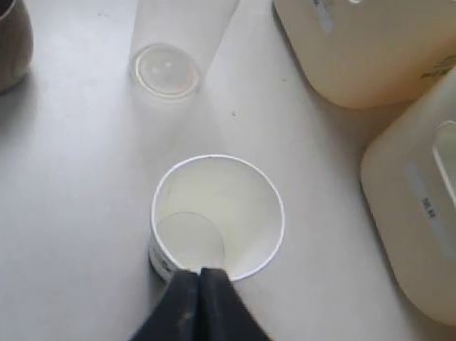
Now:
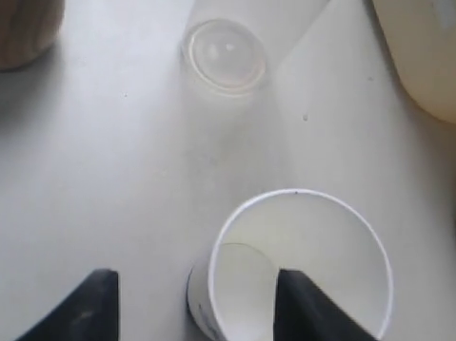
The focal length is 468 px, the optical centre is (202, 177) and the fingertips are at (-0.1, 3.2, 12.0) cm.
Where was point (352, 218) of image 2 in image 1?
[252, 173]
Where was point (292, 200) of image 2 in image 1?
[208, 165]
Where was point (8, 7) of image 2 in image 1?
out of view
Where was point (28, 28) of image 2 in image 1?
[7, 60]
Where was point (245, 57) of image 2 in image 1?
[181, 70]
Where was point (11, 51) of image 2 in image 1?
out of view
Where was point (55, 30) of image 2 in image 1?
[28, 61]
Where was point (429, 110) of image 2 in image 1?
[332, 100]
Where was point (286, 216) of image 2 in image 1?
[209, 178]
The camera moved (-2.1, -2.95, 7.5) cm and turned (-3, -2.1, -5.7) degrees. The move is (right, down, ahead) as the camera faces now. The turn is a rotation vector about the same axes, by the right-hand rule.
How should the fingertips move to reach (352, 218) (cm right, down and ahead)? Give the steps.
Same point in image 1: (252, 173)
Lens distortion: small
Corrected for the turn = (252, 173) rotated by (3, 2.1, 5.7) degrees = (271, 154)
Disparity in x = 271 - 352 = -81 px
Pixels from centre = 271 - 202 = 69 px
Depth = (focal length * move right - pixels from centre * move ahead) / disparity = (468 * (-2.1) - 69 * 7.5) / (-81) = (-982.8 - 517.5) / (-81) = -1500.3 / (-81) = 18.5 cm
Right of the camera = (x - centre x) * depth / focal length = (352 - 202) * 18.5 / 468 = 5.9 cm
Down from the camera = (y - centre y) * depth / focal length = (218 - 177) * 18.5 / 468 = 1.6 cm
Offset = (right, down, depth) - fingertips = (5.9, 1.6, 18.5) - (-0.1, 3.2, 12.0) = (6.0, -1.6, 6.5) cm
Between the fingers? no
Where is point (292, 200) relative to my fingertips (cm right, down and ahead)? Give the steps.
Same point in image 1: (208, 165)
Lens distortion: small
Corrected for the turn = (208, 165) rotated by (3, 2.1, 5.7) degrees = (228, 142)
Disparity in x = 228 - 292 = -64 px
Pixels from centre = 228 - 202 = 26 px
Depth = (focal length * move right - pixels from centre * move ahead) / disparity = (468 * (-2.1) - 26 * 7.5) / (-64) = (-982.8 - 195) / (-64) = -1177.8 / (-64) = 18.4 cm
Right of the camera = (x - centre x) * depth / focal length = (292 - 202) * 18.4 / 468 = 3.5 cm
Down from the camera = (y - centre y) * depth / focal length = (200 - 177) * 18.4 / 468 = 0.9 cm
Offset = (right, down, depth) - fingertips = (3.5, 0.9, 18.4) - (-0.1, 3.2, 12.0) = (3.6, -2.3, 6.4) cm
Between the fingers? no
